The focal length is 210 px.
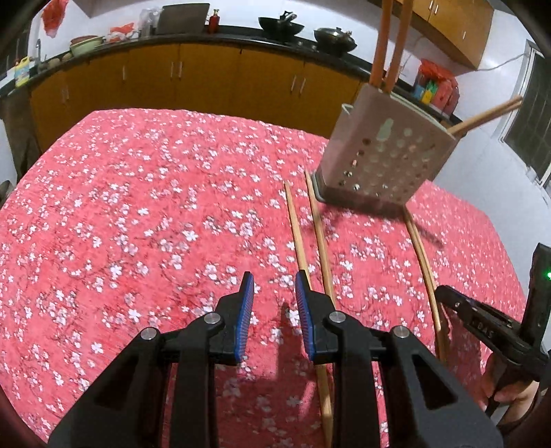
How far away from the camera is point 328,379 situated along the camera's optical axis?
122 mm

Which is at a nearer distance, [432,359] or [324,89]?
[432,359]

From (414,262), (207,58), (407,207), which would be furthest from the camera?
(207,58)

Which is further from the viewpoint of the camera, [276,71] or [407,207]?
[276,71]

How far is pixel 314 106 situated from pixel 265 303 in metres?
1.355

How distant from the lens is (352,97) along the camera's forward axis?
114.3 centimetres

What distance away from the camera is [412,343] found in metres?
0.054

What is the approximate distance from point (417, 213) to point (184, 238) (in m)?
0.342

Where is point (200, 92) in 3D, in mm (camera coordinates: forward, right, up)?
(1085, -466, 819)

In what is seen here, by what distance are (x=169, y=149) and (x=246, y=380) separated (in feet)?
0.882

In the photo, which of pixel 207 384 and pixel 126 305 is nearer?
pixel 207 384

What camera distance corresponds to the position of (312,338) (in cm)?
6.7

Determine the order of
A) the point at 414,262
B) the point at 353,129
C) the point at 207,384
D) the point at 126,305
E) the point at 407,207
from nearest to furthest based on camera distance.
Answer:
the point at 207,384 → the point at 126,305 → the point at 353,129 → the point at 414,262 → the point at 407,207

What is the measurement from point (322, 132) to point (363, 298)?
139.5 centimetres

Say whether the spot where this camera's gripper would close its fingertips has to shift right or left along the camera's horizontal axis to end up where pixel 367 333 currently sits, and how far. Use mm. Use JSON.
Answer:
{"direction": "right", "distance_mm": 34}

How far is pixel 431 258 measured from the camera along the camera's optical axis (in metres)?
0.235

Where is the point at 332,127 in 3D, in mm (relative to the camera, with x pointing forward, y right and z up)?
(1323, 396, 662)

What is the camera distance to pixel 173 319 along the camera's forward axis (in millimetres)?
125

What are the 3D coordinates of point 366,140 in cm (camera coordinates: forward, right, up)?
(18.2, 8.9, 8.1)

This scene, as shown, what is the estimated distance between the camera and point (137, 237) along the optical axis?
0.514 ft

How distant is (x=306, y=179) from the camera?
0.265 metres

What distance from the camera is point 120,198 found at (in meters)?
0.176

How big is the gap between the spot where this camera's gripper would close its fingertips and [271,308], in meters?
0.035

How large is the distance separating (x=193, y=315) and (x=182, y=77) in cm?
138.5

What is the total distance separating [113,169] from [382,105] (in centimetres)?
29.7

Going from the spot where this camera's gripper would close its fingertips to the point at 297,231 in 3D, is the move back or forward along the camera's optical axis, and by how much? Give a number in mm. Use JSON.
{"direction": "forward", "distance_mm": 70}

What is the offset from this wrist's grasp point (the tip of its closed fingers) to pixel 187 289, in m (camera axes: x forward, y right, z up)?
(0.013, -0.064, -0.014)
